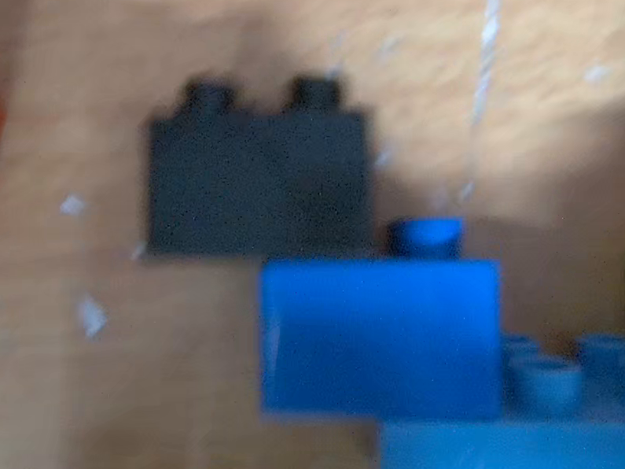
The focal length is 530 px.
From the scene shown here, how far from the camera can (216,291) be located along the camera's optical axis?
0.101m

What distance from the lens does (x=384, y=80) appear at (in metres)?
0.099

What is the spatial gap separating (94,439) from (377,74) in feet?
0.278

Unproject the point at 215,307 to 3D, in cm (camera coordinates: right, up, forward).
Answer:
(-1.8, -1.3, 10.1)

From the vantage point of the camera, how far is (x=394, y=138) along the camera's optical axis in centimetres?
9.9

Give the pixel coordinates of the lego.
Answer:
(380,337)

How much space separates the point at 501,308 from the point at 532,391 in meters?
0.027

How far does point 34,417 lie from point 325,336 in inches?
2.61

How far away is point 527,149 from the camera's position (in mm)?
98

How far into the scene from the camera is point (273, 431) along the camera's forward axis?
10.2 centimetres

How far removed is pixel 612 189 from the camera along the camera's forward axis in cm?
9.8

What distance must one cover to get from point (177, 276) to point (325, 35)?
52 millimetres

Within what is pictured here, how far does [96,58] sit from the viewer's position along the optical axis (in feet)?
0.330

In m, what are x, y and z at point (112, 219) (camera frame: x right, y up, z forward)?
(-0.039, 0.003, 0.102)

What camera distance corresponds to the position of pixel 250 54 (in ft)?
0.326
